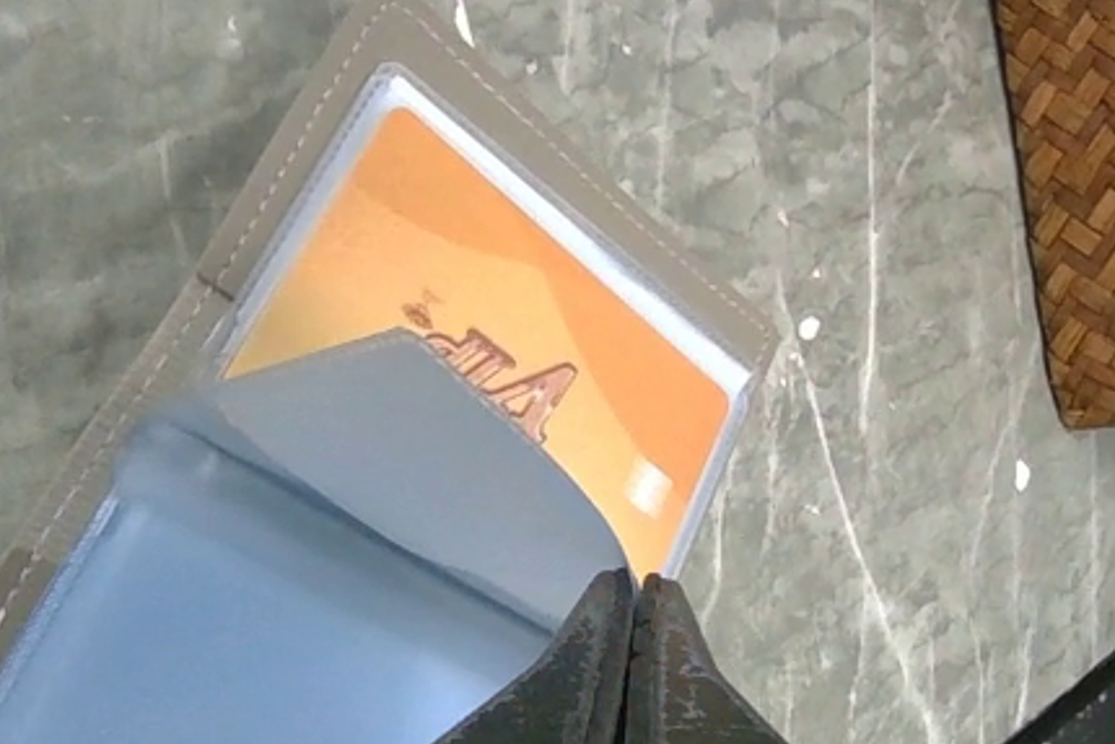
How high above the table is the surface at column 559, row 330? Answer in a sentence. Its height is 2.4 centimetres.
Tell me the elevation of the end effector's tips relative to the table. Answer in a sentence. I'd estimate 7.1 centimetres.
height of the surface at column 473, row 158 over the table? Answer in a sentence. Its height is 2.4 centimetres.
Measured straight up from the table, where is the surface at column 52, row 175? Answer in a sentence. It's 0.0 centimetres up.
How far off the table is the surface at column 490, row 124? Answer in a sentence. Its height is 2.3 centimetres.
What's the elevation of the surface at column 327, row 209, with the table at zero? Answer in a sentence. It's 1.8 centimetres up.
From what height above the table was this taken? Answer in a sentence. The camera is at 18.5 centimetres.
